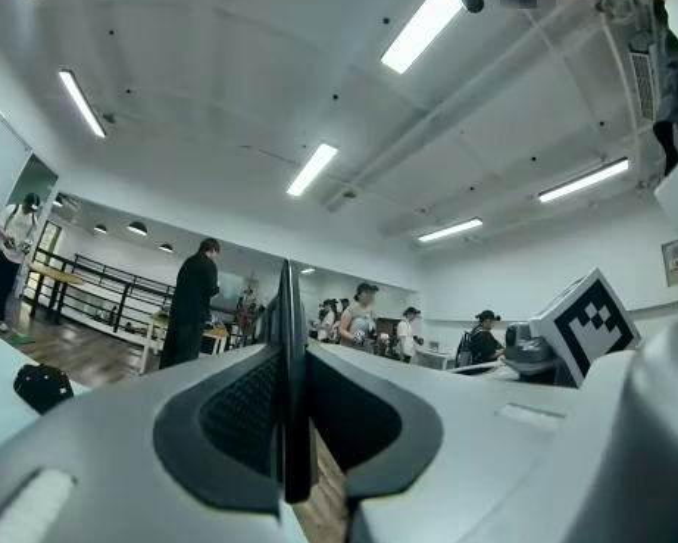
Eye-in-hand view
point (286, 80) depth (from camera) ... 6ft
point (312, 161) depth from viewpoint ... 7ft
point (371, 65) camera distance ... 6ft
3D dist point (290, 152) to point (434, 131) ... 7ft
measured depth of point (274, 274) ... 20ft
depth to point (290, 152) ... 10ft
